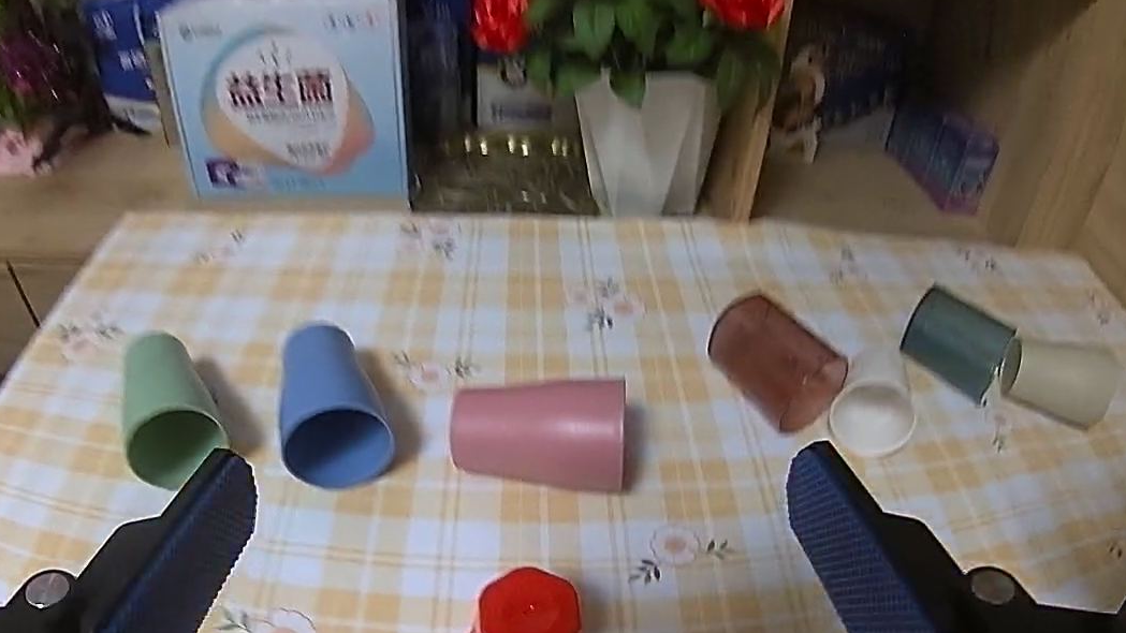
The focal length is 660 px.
### teleop here, will the pink cup at [554, 436] fit between the pads at 4 inches open? Return a boolean.
true

### If you measured the pink cup at [554, 436] with a tape, what would you get along its longest side? (in inches) No need to be exact. Digits only.
4

### Tell me how far it is between the pink cup at [554, 436] and the brown cup at [787, 372]. (in inches) No need to be exact. Digits only.
7

